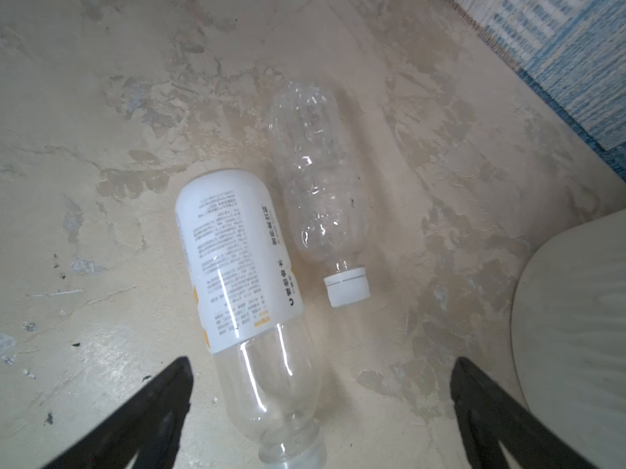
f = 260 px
<question>After rotating the picture half a turn, is the white bottle seen at column 249, row 303 on the right or left of the white cap seen at column 348, row 290?</question>
<answer>right</answer>
<question>A person faces the camera. To push the white cap seen at column 348, row 290 toward the white bottle seen at column 249, row 303, which way should they slide it, their right or left?</question>
<answer>right</answer>
